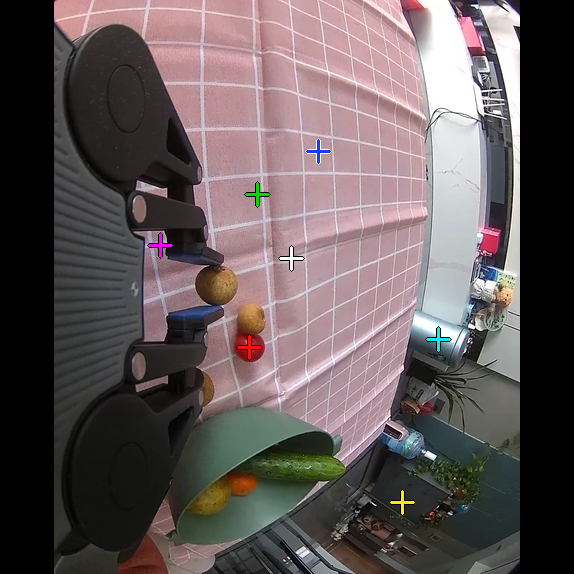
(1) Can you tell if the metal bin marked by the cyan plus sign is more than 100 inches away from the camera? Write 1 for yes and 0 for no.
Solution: 0
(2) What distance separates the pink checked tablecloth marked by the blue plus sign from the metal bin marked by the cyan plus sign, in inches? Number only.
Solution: 58
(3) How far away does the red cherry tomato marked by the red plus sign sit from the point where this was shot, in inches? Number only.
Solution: 9
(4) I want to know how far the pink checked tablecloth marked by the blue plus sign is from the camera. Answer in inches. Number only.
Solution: 9
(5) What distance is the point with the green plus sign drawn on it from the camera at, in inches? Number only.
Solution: 8
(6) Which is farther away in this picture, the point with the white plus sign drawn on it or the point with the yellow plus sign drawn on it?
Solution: point with the yellow plus sign drawn on it
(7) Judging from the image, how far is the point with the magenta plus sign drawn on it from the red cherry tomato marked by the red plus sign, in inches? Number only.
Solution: 4
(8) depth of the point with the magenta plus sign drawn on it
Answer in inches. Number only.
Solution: 7
